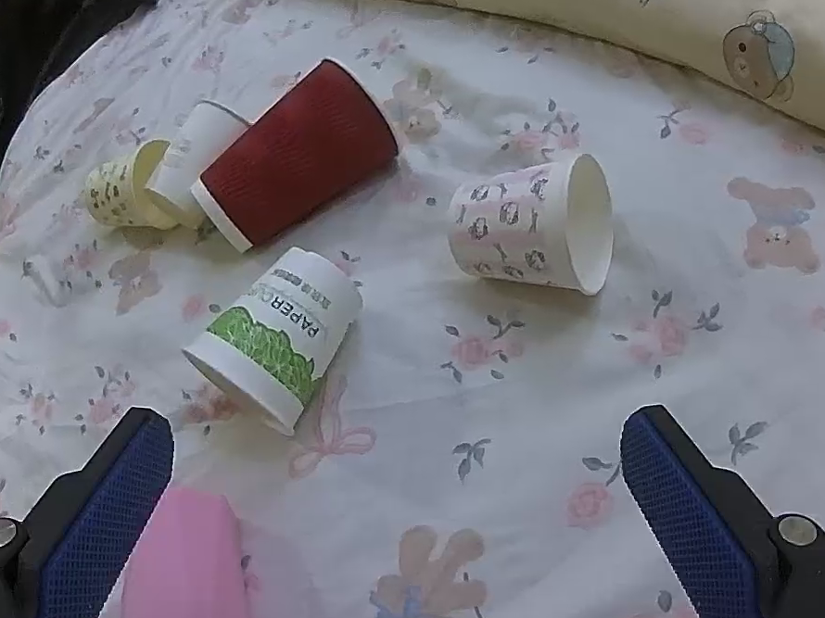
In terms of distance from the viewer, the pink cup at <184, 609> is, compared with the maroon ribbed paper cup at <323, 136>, closer.
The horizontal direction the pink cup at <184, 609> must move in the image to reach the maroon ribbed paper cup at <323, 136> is right.
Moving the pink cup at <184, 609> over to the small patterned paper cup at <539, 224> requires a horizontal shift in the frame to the right.
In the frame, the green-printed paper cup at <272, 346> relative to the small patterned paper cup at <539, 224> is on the left.
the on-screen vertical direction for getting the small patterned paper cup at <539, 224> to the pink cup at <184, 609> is down
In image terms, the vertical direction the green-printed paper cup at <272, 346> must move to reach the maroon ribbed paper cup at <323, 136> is up.
